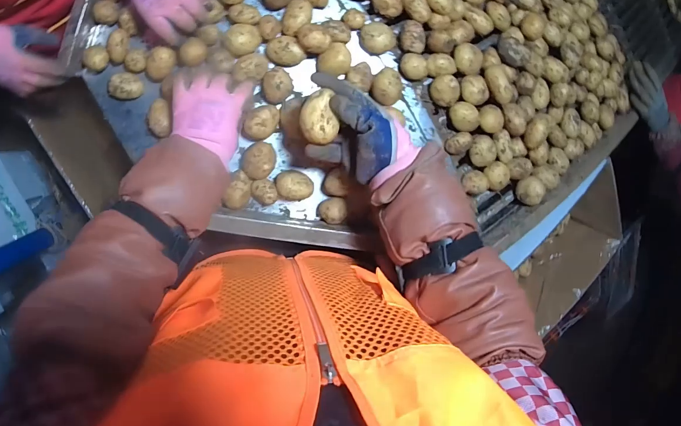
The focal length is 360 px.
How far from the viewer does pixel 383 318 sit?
0.29 m

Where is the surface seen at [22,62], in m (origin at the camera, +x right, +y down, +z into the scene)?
(-0.387, -0.191, 0.293)

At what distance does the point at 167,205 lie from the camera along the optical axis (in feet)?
1.07

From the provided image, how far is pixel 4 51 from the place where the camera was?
0.27 m

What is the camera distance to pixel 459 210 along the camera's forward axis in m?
0.38

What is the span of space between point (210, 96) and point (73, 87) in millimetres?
575

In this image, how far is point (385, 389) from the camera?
20.4 centimetres

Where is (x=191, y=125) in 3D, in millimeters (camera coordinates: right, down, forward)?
(-174, -104, 393)

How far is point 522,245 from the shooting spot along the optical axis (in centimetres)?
58.8

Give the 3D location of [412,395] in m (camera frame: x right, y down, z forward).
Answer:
(0.050, 0.109, 0.198)

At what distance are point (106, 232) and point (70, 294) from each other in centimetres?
7.3

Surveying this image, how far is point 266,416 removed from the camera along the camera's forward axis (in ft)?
0.58

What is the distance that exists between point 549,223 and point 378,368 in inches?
20.35

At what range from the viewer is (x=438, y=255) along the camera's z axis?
0.37m

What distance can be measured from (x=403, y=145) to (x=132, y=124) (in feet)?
1.30

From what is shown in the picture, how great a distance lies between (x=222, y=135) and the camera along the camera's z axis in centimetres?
40.0
